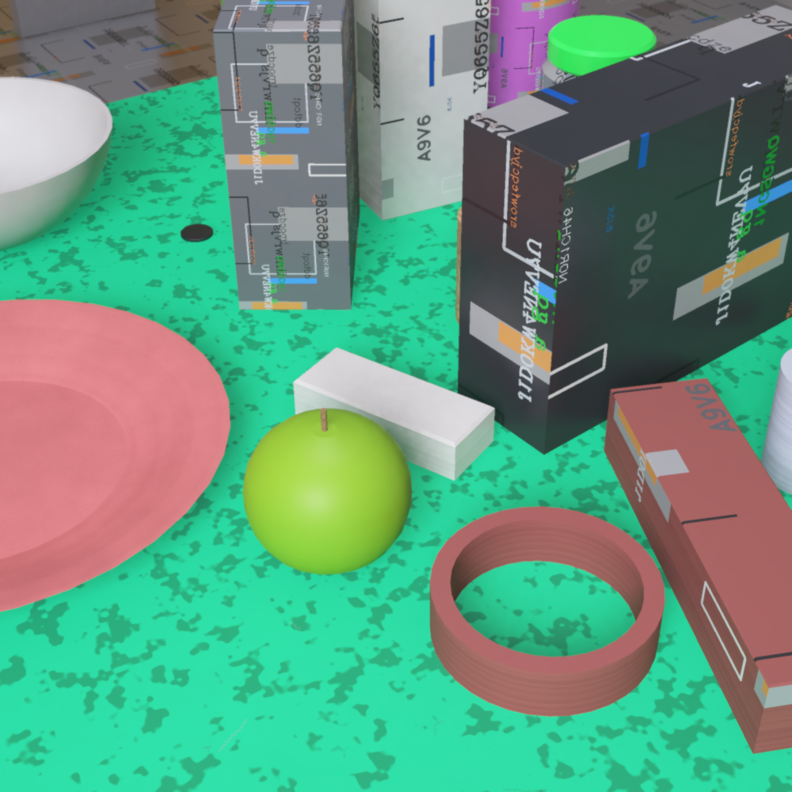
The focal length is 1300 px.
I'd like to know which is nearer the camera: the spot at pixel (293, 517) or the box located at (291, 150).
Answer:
spot at pixel (293, 517)
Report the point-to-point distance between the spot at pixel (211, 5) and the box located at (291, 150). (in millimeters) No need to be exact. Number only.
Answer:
3218
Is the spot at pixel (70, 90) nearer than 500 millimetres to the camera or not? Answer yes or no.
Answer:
no
